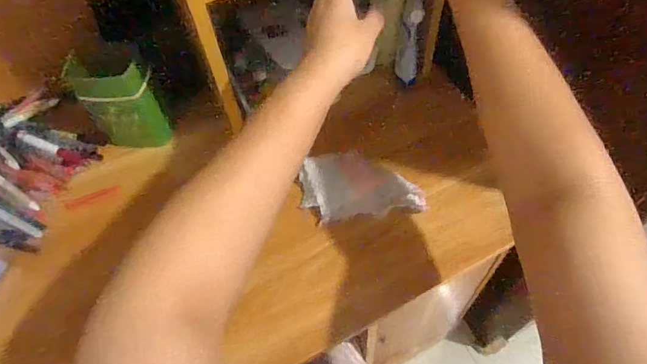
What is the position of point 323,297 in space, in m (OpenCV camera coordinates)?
(0.001, 0.138, 0.526)

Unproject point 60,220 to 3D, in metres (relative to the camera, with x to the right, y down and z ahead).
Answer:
(-0.345, 0.052, 0.608)

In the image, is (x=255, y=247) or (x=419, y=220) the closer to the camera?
(x=255, y=247)

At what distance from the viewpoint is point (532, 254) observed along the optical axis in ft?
1.197

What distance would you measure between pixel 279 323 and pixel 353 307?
0.088 m

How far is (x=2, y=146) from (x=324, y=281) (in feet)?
1.612

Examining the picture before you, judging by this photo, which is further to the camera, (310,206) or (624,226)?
(310,206)

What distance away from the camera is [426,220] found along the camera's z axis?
0.556 metres

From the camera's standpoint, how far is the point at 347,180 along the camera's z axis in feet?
1.935

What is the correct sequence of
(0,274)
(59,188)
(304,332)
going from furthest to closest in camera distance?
(59,188) > (0,274) > (304,332)

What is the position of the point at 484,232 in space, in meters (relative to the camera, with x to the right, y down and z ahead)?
(0.198, 0.063, 0.527)

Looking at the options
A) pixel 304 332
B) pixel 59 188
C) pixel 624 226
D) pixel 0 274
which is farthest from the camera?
pixel 59 188

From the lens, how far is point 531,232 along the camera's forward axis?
36.6cm

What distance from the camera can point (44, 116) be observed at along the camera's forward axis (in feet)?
2.289

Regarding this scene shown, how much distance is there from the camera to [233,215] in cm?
34.7

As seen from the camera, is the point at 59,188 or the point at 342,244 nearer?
the point at 342,244

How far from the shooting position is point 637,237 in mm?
309

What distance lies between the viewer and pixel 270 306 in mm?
510

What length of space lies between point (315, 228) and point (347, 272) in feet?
0.233

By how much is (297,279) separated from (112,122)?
13.22 inches

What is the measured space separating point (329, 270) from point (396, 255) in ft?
0.281

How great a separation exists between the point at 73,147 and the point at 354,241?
1.396ft

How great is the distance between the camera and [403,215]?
1.859 feet
